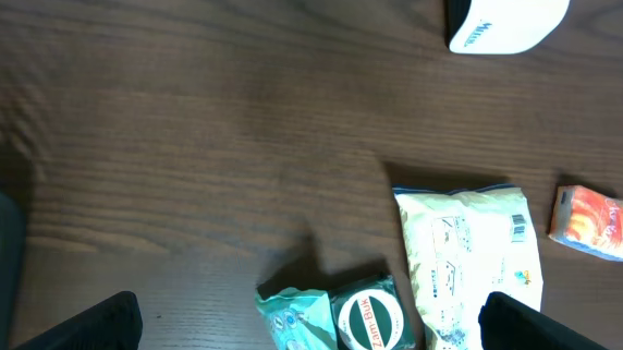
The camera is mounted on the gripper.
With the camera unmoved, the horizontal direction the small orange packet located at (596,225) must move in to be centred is left.
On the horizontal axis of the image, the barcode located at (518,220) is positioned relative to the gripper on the right.
